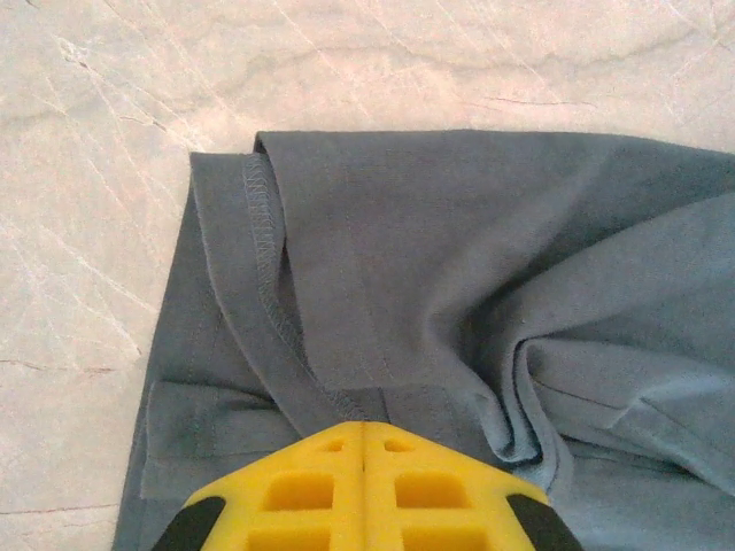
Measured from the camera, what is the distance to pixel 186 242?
15.7cm

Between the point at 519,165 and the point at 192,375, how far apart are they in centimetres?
13.7

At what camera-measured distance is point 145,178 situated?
0.515ft

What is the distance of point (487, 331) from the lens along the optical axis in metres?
0.152

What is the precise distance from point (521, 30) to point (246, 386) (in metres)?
0.165

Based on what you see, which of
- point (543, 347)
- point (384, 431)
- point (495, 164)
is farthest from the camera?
point (495, 164)

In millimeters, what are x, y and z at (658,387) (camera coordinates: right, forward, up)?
(99, 149, -37)

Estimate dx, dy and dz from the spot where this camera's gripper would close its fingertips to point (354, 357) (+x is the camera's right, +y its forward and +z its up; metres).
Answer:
(-0.003, 0.051, 0.009)

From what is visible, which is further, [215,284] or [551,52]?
[551,52]

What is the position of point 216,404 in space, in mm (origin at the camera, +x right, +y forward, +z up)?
(-48, 151, -43)

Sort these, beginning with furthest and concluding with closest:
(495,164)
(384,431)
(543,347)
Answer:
(495,164)
(543,347)
(384,431)

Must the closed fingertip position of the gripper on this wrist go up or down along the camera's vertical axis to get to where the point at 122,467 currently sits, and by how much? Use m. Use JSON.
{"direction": "down", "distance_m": 0.033}

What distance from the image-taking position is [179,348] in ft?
0.504

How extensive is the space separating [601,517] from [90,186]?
21.3 centimetres

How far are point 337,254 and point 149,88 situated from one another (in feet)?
0.289

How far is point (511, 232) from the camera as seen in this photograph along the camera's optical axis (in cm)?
15.5

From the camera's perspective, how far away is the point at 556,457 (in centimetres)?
13.3

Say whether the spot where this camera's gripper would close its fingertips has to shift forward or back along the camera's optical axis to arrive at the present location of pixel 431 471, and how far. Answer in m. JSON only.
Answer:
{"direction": "back", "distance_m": 0.023}

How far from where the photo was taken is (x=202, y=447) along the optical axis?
14.6 centimetres

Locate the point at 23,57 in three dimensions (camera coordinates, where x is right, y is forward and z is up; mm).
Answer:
(-115, 152, 75)

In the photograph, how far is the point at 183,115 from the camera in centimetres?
15.8

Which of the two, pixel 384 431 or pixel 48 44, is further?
pixel 48 44

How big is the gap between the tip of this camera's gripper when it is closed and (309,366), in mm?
59

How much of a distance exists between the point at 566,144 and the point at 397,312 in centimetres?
9.0

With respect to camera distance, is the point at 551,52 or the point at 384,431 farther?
the point at 551,52

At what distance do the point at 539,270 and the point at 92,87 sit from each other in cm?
16.8

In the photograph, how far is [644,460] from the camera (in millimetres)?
165
